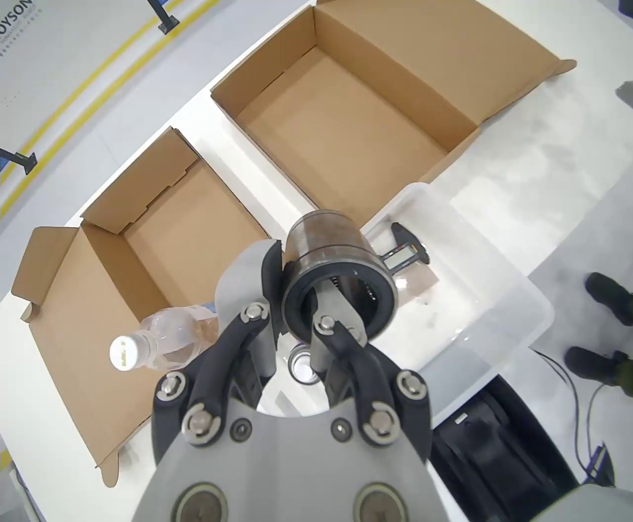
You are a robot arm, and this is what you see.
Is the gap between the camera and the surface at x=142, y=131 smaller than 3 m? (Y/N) Y
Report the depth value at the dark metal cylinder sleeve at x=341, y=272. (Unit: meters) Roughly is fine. Relative to the camera, the dark metal cylinder sleeve at x=341, y=272 sits at a depth of 0.11 m.
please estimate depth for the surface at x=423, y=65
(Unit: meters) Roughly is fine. The estimated depth of the surface at x=423, y=65 from the camera is 0.30 m.
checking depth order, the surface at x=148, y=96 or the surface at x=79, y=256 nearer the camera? Out of the surface at x=148, y=96 and the surface at x=79, y=256, closest to the camera is the surface at x=79, y=256.
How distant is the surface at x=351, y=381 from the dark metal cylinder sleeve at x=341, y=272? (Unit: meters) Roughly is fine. The Euclidean distance from the dark metal cylinder sleeve at x=341, y=272 to the surface at x=351, y=381 measures 0.05 m.
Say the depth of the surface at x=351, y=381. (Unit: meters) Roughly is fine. From the look of it, the surface at x=351, y=381 is 0.07 m from the camera.
